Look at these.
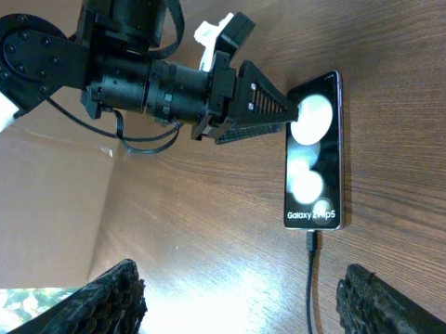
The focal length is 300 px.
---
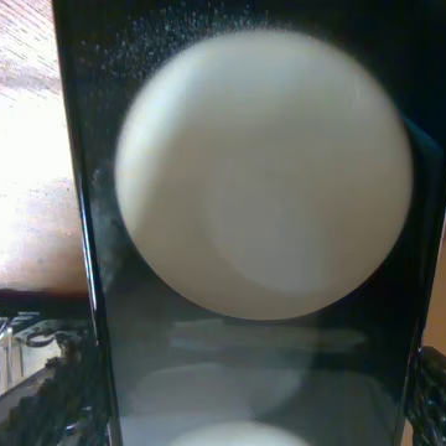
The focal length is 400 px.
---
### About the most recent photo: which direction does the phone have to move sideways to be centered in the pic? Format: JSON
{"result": "left"}

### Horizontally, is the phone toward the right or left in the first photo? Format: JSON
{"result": "right"}

